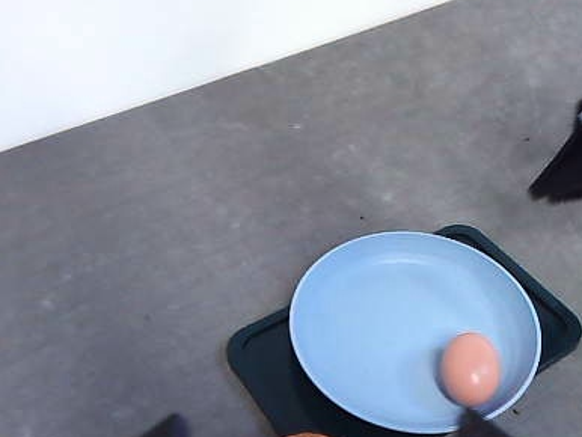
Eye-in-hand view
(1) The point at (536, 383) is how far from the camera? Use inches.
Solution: 21
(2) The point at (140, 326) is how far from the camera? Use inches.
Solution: 23
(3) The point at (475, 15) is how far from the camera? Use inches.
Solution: 39
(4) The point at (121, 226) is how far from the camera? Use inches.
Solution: 27
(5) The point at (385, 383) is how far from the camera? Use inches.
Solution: 21
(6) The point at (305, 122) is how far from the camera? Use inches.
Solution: 32
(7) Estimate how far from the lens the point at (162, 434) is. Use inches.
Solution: 5
